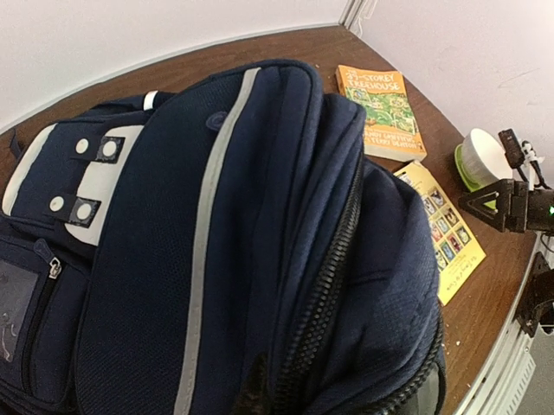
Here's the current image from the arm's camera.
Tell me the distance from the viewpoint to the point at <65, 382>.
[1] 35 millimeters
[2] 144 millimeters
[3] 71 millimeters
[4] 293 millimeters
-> 2
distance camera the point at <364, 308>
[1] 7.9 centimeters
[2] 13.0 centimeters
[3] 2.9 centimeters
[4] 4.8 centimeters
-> 1
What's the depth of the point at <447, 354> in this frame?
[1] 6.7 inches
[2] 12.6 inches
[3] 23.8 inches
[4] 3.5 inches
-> 2
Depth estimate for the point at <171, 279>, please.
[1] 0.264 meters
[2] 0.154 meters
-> 2
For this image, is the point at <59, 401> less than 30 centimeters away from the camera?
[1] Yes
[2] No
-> 1
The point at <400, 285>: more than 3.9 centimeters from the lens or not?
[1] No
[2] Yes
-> 2
